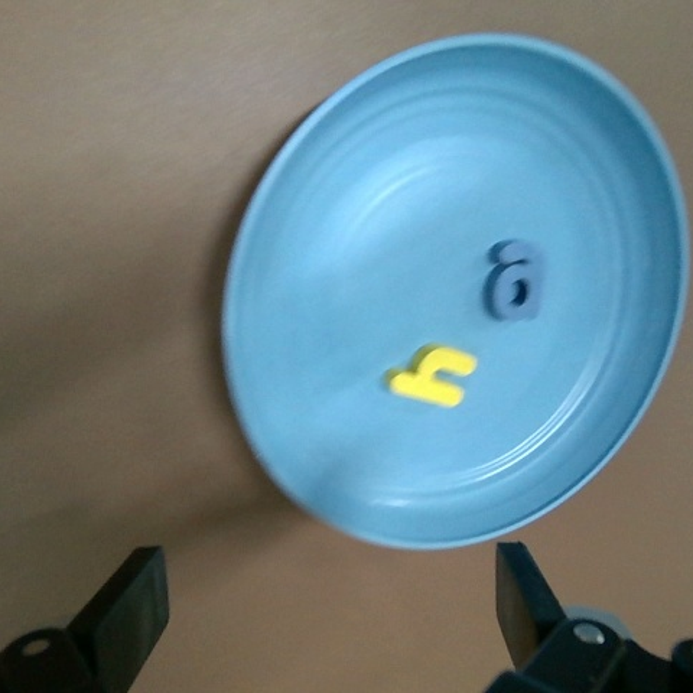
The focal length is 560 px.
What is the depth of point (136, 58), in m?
0.171
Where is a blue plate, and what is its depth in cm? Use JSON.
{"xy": [458, 280], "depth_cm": 22.6}
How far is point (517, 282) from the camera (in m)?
0.236
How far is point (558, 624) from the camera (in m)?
0.112
